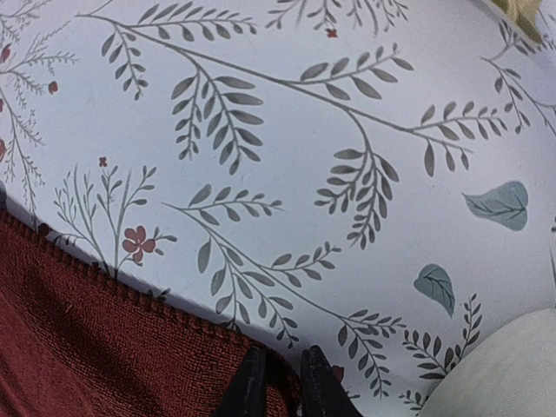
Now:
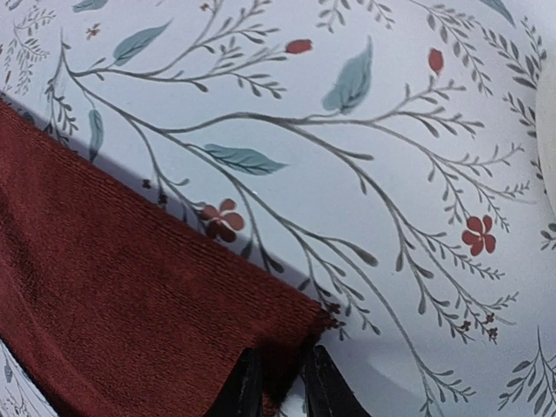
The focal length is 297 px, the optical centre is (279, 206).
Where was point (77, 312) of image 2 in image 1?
out of view
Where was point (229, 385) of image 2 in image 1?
on the gripper
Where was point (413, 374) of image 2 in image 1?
out of view
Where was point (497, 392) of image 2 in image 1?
out of view
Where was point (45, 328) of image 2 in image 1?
out of view
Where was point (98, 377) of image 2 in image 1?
out of view
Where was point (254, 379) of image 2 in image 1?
on the gripper
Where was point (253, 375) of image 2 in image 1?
on the gripper
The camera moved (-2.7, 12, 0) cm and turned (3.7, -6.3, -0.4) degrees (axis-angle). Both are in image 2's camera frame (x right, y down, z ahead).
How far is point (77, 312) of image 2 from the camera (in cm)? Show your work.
In image 1: out of view, so can't triangulate
Estimated depth ≈ 10.8 cm
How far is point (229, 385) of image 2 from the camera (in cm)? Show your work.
In image 1: it moves with the camera, so can't triangulate
Estimated depth ≈ 6.9 cm
